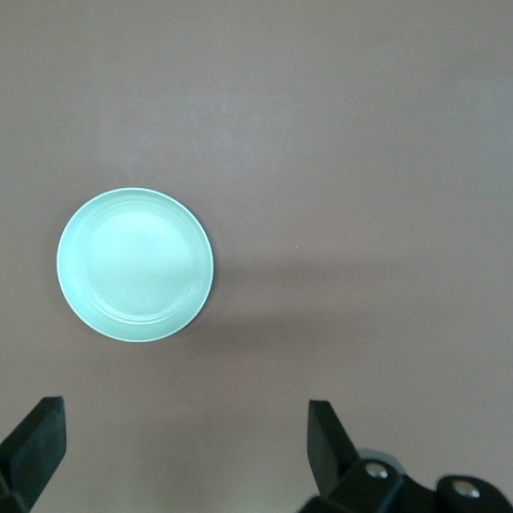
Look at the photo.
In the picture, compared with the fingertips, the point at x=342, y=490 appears lower.
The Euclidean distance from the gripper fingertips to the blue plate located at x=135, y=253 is 39cm.
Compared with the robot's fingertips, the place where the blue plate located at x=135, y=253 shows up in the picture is higher.
